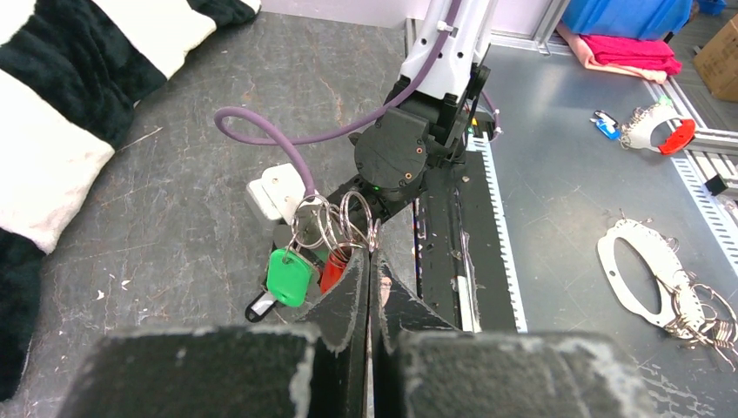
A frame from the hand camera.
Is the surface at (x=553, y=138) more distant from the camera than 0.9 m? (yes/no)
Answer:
no
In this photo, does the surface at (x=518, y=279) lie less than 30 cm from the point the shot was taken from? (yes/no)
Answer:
no
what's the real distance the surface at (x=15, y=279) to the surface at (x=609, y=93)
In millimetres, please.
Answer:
941 mm
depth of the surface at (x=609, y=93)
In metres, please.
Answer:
0.745 m
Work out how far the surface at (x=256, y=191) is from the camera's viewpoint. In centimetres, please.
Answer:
29.0 cm
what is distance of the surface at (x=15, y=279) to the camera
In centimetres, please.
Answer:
34.1 cm
